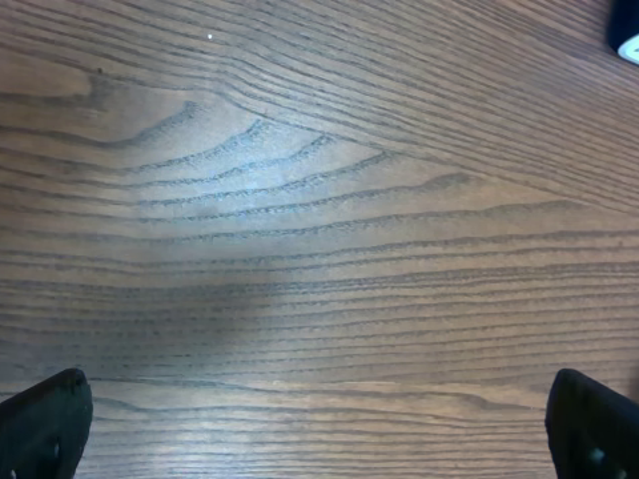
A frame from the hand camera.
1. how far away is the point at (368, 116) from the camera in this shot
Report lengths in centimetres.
The z-distance from the camera to the point at (368, 116) is 20.8cm.
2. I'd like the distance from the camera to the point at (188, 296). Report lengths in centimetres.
The point at (188, 296) is at a depth of 18.7cm.
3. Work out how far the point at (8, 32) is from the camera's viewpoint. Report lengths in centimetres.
The depth of the point at (8, 32) is 15.0cm.
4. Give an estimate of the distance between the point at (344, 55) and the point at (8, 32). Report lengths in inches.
The actual distance between the point at (344, 55) and the point at (8, 32) is close to 5.2in.
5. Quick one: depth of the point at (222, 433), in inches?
The estimated depth of the point at (222, 433) from the camera is 7.9in.
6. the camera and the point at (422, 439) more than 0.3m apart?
no
